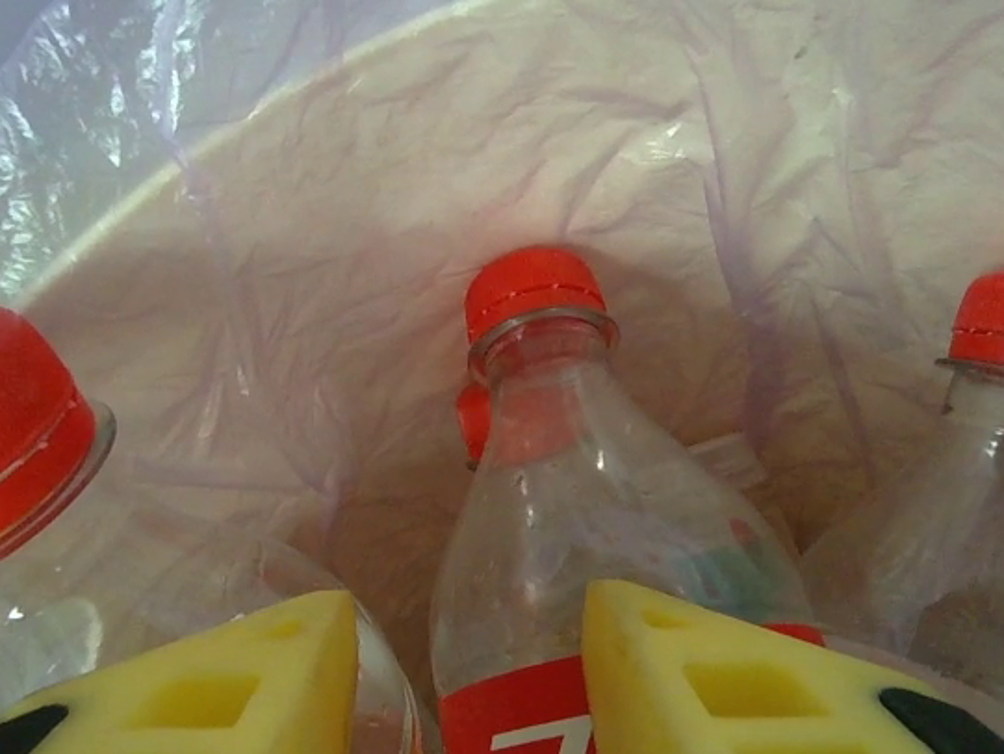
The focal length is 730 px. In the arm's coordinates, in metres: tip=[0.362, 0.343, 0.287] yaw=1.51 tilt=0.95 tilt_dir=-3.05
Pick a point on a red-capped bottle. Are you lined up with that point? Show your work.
Red-capped bottle: pixel (537, 292)
Spot straight below the gripper: (496, 638)
Offset right in the picture ~ 0.009 m
Offset up in the picture ~ 0.063 m
Picture right, in the arm's axes = (cos(yaw), sin(yaw)) = (cos(1.51), sin(1.51)) = (0.061, 0.998)
Picture up, in the arm's axes = (-sin(yaw), cos(yaw)) = (-0.998, 0.061)
Move = offset right * picture right + offset up * picture up = 0.009 * (0.061, 0.998) + 0.063 * (-0.998, 0.061) = (-0.062, 0.013) m
Goal = tip + move = (0.362, 0.343) + (-0.062, 0.013) = (0.300, 0.356) m
Distance to move = sqrt((-0.062)**2 + 0.013**2) = 0.063 m
Lined up (within 0.02 m)? 0.063 >= 0.02, so no
